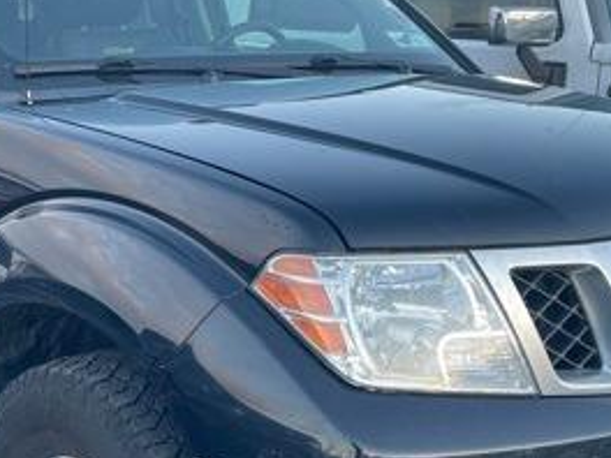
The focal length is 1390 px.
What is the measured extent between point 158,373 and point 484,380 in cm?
57

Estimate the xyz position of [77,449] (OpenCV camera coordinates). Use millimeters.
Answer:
(-434, 420, 2605)

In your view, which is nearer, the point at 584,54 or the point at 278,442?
the point at 278,442

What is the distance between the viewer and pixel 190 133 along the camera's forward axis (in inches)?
111

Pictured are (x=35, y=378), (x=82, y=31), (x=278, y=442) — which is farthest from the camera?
(x=82, y=31)

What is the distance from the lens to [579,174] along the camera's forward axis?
8.65 feet

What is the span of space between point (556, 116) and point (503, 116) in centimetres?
12

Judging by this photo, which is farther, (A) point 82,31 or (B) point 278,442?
(A) point 82,31

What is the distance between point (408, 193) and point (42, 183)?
0.81 m

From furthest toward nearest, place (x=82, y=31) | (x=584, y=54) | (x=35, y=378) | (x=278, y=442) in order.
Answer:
(x=584, y=54)
(x=82, y=31)
(x=35, y=378)
(x=278, y=442)

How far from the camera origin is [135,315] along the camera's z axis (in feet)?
8.15

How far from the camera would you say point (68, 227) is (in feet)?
8.86

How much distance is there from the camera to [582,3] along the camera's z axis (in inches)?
249

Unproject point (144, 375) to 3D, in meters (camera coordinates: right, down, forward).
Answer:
(-0.30, 0.27, 2.53)

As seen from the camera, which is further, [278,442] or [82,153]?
[82,153]

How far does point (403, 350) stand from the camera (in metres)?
2.34

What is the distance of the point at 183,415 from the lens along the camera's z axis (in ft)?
7.87

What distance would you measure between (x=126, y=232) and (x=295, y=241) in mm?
390

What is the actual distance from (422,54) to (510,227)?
5.56 feet

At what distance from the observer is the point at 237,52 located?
3.68 metres

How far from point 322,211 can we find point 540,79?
4.07m

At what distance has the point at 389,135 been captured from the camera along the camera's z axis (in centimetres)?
284

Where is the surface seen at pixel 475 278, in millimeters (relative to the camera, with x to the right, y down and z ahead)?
(290, 86, 2390)
